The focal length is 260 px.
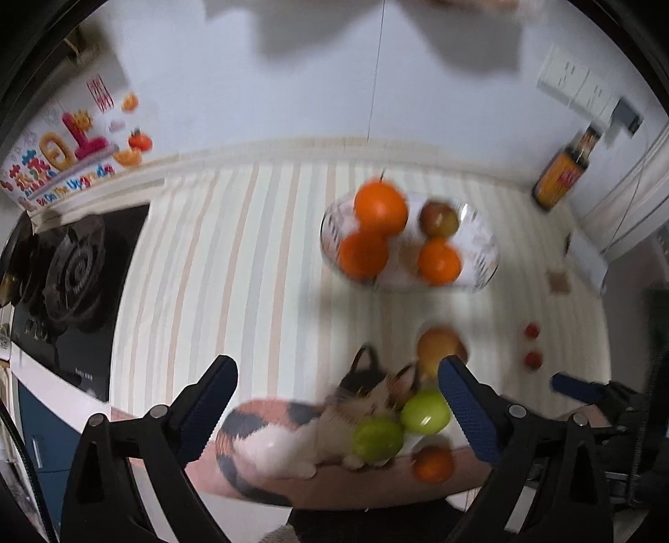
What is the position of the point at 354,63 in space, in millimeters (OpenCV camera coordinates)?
(26, -303, 255)

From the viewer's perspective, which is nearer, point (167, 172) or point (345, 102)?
point (345, 102)

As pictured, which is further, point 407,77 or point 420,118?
point 420,118

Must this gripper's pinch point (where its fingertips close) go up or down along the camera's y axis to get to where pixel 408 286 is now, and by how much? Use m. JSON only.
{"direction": "up", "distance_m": 0.031}

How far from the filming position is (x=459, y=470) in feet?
0.82

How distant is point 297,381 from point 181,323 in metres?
0.19

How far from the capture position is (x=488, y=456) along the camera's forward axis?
0.190 feet

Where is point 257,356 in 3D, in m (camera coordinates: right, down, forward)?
(-0.099, 0.094, 0.309)

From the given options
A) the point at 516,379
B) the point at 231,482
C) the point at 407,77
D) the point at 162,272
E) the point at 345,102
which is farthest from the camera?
the point at 162,272

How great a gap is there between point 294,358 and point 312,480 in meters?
0.17

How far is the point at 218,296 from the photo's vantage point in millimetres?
338

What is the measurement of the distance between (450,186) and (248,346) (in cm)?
43.4

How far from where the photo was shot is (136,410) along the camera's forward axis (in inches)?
10.52

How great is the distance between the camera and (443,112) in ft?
1.05

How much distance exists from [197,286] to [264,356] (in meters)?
0.15

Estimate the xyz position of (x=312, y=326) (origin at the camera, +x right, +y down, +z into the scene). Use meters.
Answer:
(-0.030, 0.055, 0.325)

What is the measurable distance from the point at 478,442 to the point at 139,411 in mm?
423

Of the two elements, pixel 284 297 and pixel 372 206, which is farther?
pixel 284 297

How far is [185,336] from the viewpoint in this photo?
1.035 feet

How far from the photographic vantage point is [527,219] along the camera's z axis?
0.40 metres

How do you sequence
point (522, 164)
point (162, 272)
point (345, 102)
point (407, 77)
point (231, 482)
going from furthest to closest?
point (522, 164)
point (162, 272)
point (345, 102)
point (407, 77)
point (231, 482)

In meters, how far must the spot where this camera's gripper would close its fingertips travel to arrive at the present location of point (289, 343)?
0.20

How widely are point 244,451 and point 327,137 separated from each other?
1.623 feet

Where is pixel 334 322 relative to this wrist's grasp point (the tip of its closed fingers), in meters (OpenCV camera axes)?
(0.000, 0.015, 0.197)

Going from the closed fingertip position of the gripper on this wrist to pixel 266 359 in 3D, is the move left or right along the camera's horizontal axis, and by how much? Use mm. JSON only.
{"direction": "left", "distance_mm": 87}

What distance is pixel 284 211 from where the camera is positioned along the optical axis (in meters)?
0.39

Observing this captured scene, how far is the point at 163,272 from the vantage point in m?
0.35
